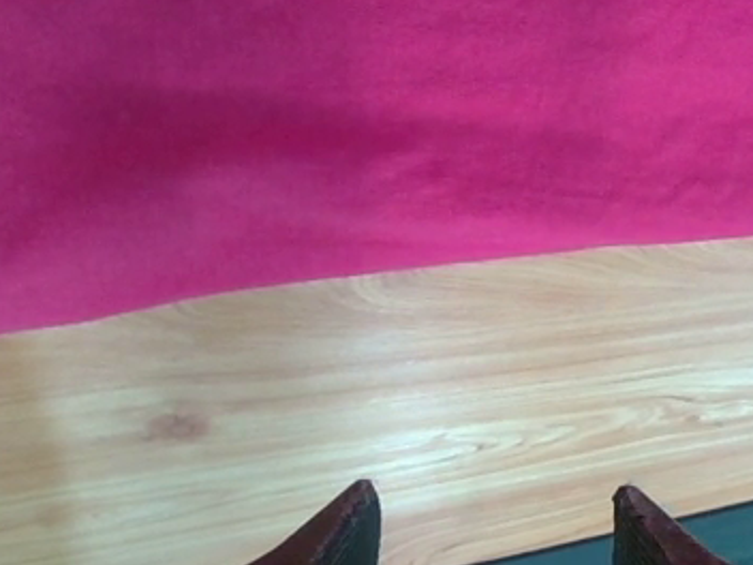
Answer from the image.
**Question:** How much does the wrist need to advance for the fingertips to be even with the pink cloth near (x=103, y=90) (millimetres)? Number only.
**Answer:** 59

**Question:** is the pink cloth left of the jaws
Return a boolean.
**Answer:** true

